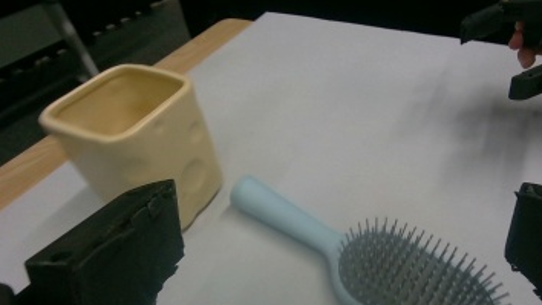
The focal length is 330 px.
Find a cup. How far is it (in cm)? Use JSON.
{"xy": [132, 135], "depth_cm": 20.5}
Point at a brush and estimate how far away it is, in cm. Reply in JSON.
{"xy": [415, 296], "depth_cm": 21.1}
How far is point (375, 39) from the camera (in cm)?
50.7
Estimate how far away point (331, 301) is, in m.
0.24
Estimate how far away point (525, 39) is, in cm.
31.7
